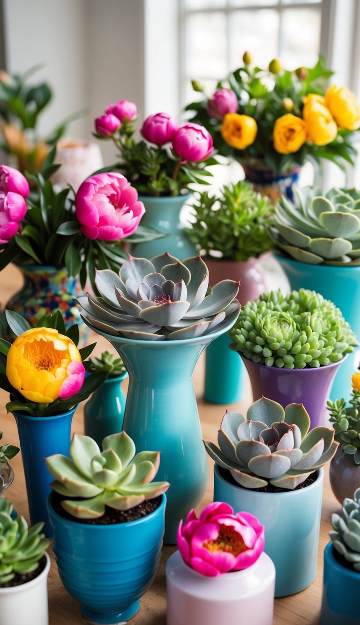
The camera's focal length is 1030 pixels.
(1) The light blue ceramic pot near (282, 528) — depth in mm?
Solution: 958 millimeters.
(2) Ranking the echeveria rosette near (161, 300) and the tall teal vase near (166, 225) by distance from the camera, which comes out farther?
Solution: The tall teal vase.
(3) Say the depth of the blue glazed pot near (35, 454). In mm, please.
Solution: 1033 millimeters.
(4) Depth of the spot at pixel (41, 223) from the viewer in mm?
Solution: 1300 millimeters.
(5) Estimate depth: the spot at pixel (252, 259). In mm, please.
Solution: 1362 millimeters.
